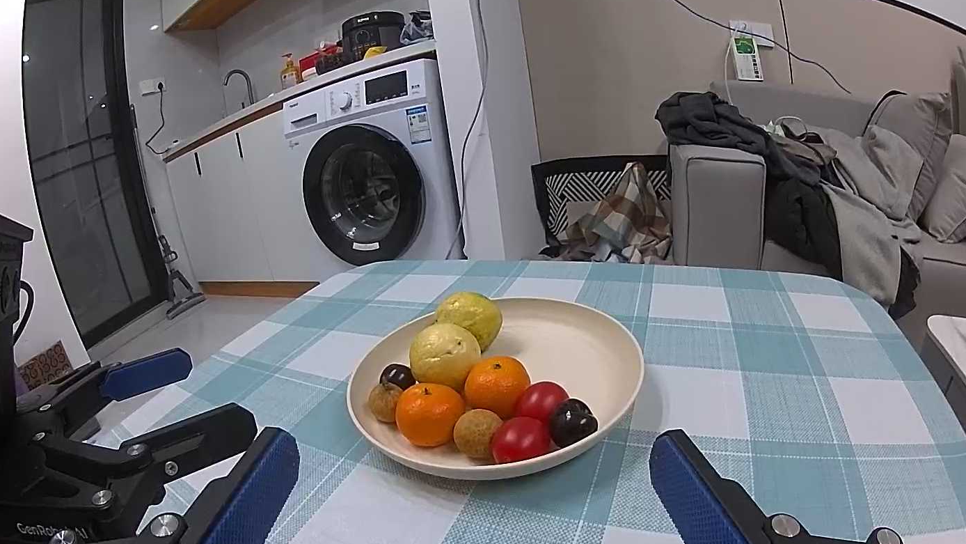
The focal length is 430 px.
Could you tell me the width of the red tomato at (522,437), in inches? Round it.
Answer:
Just about 1 in.
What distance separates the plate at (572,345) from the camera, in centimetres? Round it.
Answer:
Looks like 32 cm.
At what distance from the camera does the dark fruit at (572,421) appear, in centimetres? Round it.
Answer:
I'd say 21 cm.
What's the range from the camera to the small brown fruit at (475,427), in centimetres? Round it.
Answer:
Roughly 22 cm.
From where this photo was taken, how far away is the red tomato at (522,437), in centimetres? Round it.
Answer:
21 cm, roughly.
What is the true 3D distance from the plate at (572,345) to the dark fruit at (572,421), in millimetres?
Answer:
That's roughly 122 mm.
